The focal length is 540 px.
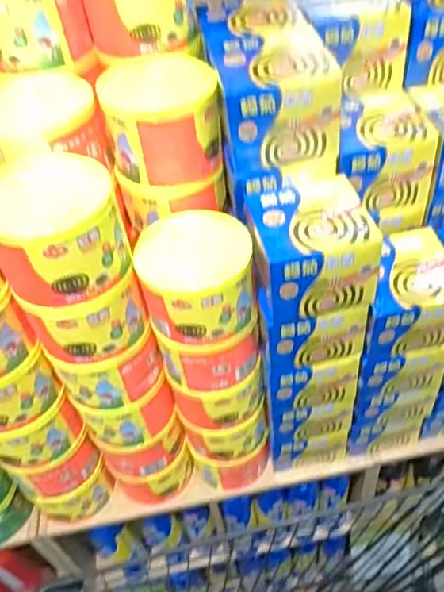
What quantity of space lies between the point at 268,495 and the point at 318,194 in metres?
0.647

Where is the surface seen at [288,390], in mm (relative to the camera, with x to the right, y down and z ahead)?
(100, 141, 785)

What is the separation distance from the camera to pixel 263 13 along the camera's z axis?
748mm

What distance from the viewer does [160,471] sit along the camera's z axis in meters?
0.925

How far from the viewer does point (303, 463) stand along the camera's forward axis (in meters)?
0.983

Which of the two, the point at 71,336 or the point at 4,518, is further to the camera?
the point at 4,518

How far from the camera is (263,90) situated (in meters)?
0.612

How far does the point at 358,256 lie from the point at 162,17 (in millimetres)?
382

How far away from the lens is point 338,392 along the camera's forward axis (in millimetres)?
817

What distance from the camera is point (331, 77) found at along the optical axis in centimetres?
61.1

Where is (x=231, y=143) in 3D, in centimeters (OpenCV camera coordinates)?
(1.4, -17.9, 65.6)

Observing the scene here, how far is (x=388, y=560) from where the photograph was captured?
102.4cm

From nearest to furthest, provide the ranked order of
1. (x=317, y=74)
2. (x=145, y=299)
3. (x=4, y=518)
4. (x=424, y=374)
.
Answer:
(x=317, y=74) < (x=145, y=299) < (x=424, y=374) < (x=4, y=518)

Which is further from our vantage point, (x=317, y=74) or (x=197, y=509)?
(x=197, y=509)

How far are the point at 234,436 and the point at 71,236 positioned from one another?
0.450 m

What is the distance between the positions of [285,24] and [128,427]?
590 millimetres

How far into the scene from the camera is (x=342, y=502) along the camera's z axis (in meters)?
1.090

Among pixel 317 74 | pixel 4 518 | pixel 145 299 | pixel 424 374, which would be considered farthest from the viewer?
pixel 4 518

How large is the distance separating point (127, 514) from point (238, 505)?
0.213 metres

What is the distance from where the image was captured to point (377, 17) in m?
0.723

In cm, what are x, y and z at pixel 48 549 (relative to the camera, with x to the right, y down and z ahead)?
(-31.8, 47.1, 100.8)

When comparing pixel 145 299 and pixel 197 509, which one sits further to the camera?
pixel 197 509

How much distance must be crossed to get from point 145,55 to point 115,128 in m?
0.127
